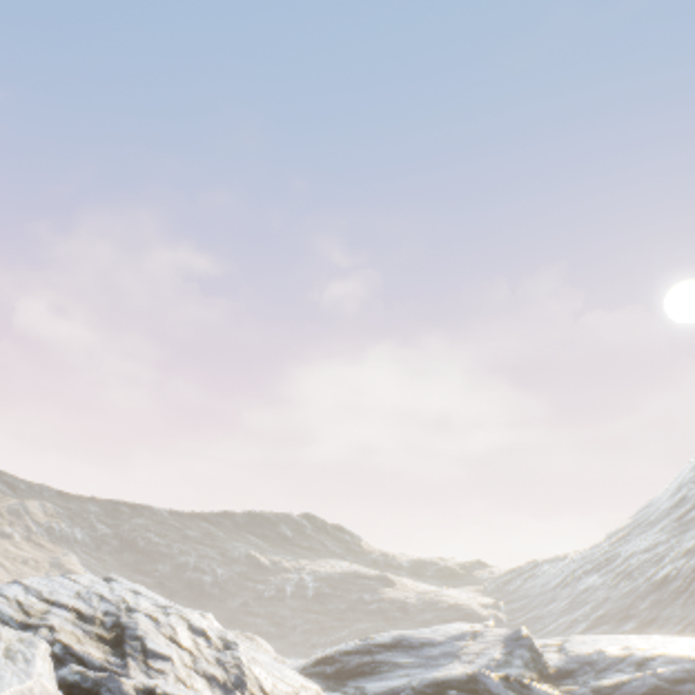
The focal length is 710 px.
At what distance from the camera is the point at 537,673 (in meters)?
34.4

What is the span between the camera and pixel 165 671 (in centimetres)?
1912

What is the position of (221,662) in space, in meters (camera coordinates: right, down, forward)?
(-4.24, 10.66, 22.07)

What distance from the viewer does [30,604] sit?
20.1 meters

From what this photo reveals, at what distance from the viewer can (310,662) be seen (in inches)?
1470

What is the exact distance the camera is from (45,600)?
69.6 ft

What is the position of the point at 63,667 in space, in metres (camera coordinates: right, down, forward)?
(-7.59, 8.61, 16.97)

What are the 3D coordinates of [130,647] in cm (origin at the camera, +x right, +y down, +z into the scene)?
(-660, 918, 1966)

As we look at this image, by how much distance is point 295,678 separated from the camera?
29.5m

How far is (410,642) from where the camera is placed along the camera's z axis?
1389 inches

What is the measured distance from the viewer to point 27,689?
13.2 metres

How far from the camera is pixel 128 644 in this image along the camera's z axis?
19731 mm
